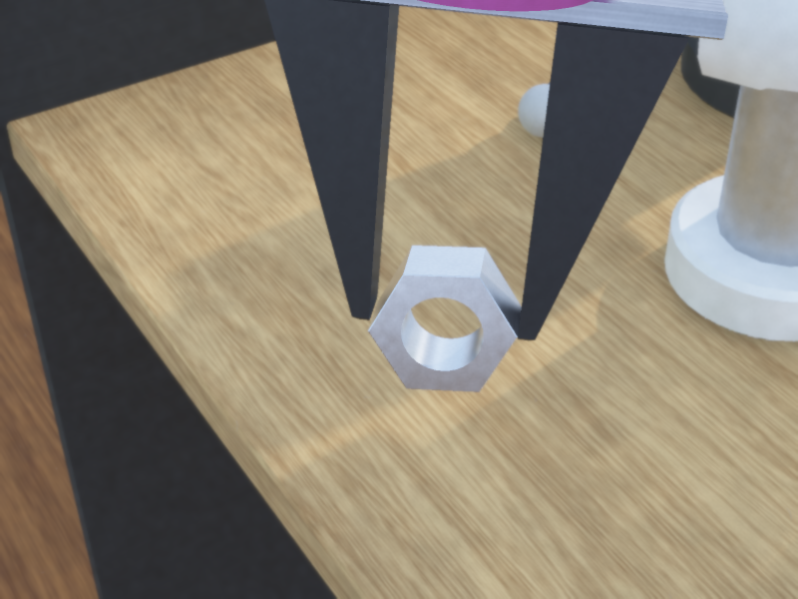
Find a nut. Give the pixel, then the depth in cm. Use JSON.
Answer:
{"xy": [434, 353], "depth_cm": 33.9}

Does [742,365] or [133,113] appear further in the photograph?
[133,113]

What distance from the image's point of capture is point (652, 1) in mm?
288

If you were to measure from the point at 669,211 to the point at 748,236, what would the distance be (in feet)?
0.337

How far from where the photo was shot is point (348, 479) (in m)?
0.646

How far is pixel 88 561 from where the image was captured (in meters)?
1.573

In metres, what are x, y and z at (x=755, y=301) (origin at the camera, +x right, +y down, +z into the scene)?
(0.188, 0.001, 0.703)

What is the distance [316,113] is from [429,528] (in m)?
0.351

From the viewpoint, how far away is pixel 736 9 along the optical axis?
0.632 metres

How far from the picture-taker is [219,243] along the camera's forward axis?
0.790 meters

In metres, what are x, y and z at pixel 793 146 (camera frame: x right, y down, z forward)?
(0.197, -0.077, 0.668)

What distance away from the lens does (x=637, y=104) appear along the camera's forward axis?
0.967ft

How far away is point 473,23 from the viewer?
99.4cm

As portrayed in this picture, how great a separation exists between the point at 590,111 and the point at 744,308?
438mm

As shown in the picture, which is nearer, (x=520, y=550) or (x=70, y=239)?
(x=520, y=550)

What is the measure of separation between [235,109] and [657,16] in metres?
0.644

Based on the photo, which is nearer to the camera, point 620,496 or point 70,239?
point 620,496

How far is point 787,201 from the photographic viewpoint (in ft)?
2.259
